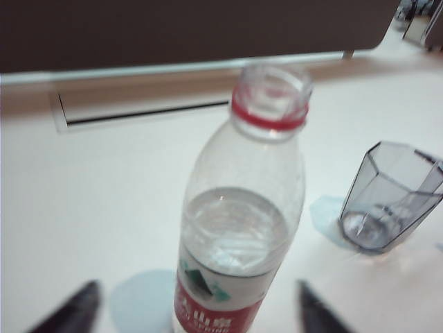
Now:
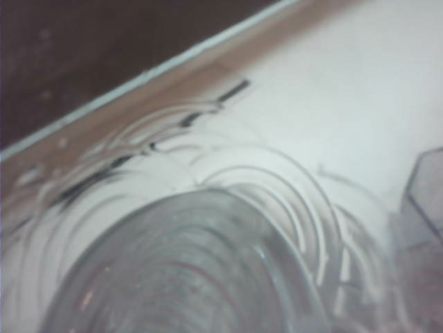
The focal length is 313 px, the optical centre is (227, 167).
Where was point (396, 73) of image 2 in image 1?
[378, 125]
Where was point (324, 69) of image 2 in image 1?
[332, 106]
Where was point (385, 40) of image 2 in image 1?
[378, 105]
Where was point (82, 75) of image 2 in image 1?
[165, 42]
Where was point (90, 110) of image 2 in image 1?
[156, 69]
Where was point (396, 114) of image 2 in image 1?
[370, 147]
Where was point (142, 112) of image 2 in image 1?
[196, 85]
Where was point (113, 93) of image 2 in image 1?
[177, 64]
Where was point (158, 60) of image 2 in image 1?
[217, 55]
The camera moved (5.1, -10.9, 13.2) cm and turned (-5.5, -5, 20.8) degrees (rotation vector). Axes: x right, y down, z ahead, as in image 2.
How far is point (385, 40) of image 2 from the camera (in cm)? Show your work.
In image 1: (378, 105)
Lens distortion: small
Corrected for the turn = (378, 105) rotated by (5.5, 5, -20.8) degrees = (378, 11)
Parallax in y = 11 − 40 = -29 px
Pixels from centre = 11 − 167 = -156 px
Depth = (focal length × move down − pixels from centre × move ahead) / parallax = (313 × (-10.9) − (-156) × 13.2) / (-29) = (-3411.7 − (-2059.2)) / (-29) = -1352.5 / (-29) = 46.6 cm
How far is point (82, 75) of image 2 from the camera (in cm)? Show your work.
In image 1: (165, 42)
Lens distortion: small
Corrected for the turn = (165, 42) rotated by (5.5, 5, -20.8) degrees = (144, 36)
Parallax in x = 144 − 82 = 62 px
Pixels from centre = 144 − 227 = -83 px
Depth = (focal length × move right − pixels from centre × move ahead) / parallax = (313 × 5.1 − (-83) × 13.2) / 62 = (1596.3 − (-1095.6)) / 62 = 2691.9 / 62 = 43.4 cm
